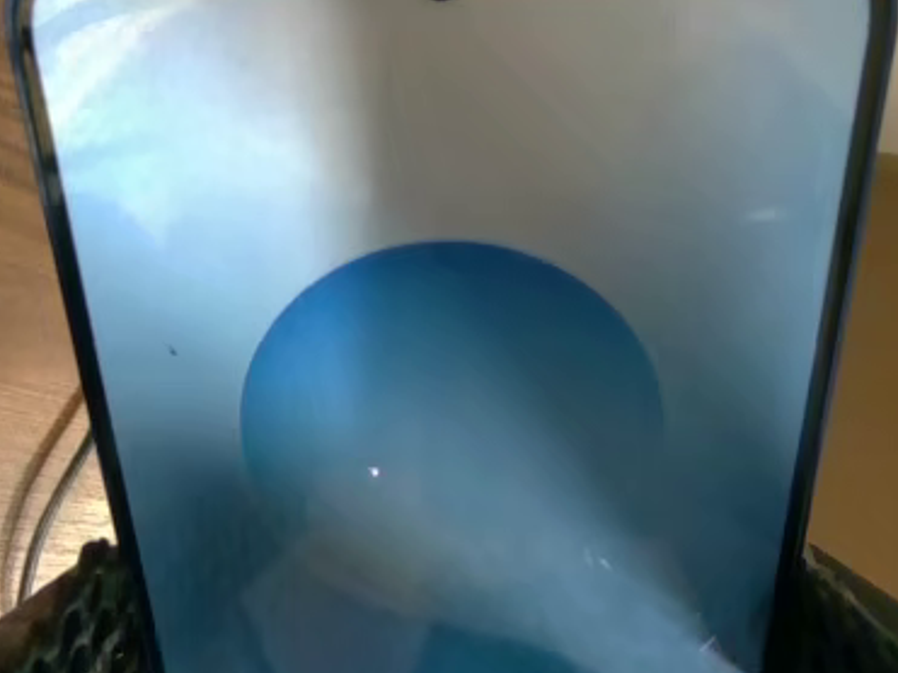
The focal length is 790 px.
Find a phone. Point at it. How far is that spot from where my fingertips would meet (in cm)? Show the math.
Where the fingertips would meet: pixel (459, 592), depth ≈ 9.5 cm
Phone: pixel (451, 144), depth ≈ 7.4 cm
Forward = object depth − fingertip depth = 7.4 − 9.5 = -2.1 cm
Right of the fingertips ≈ -0.1 cm
Down from the fingertips ≈ -5.0 cm
Straight-line distance = √(forward² + right² + down²) = √((-2.1)² + (-0.1)² + (-5.0)²) = 5.4 cm
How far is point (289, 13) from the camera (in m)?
0.07
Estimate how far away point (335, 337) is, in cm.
8.2
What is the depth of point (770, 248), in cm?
7.6
